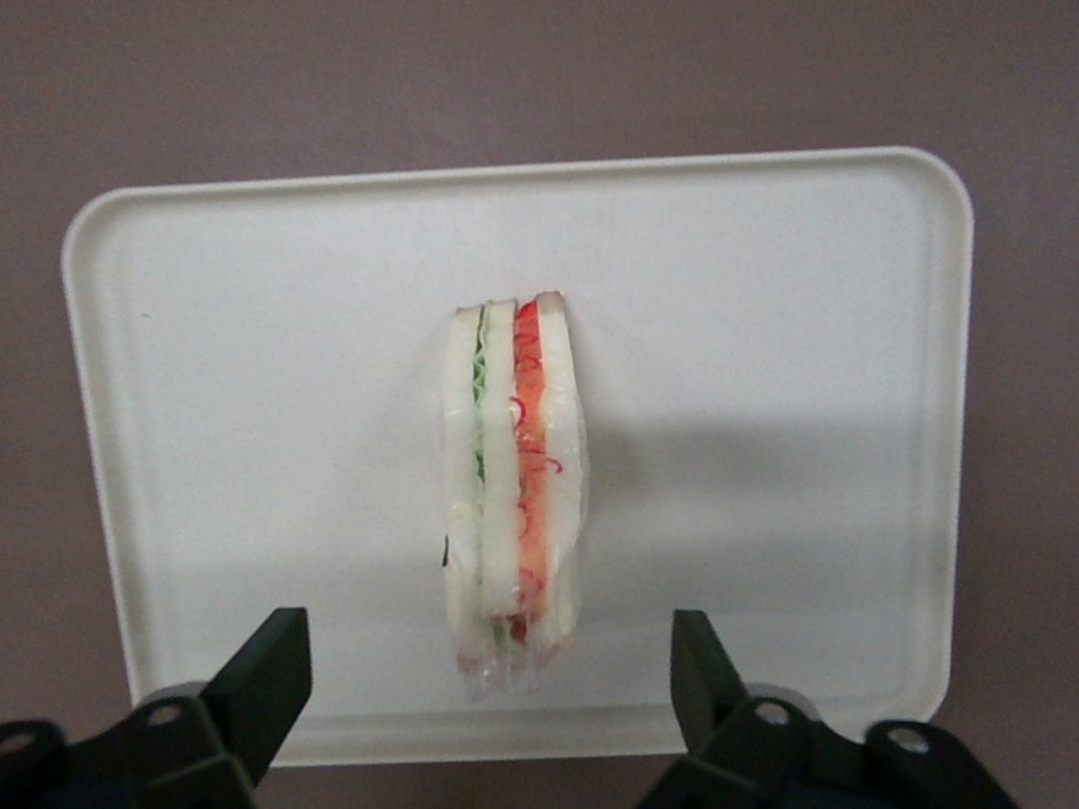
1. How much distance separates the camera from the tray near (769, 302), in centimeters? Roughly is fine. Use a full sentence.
The depth of the tray near (769, 302) is 28 cm.
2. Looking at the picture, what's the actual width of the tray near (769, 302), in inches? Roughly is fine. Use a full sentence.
The width of the tray near (769, 302) is 11 in.
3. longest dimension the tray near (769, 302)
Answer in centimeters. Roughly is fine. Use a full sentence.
At full length, the tray near (769, 302) measures close to 38 cm.
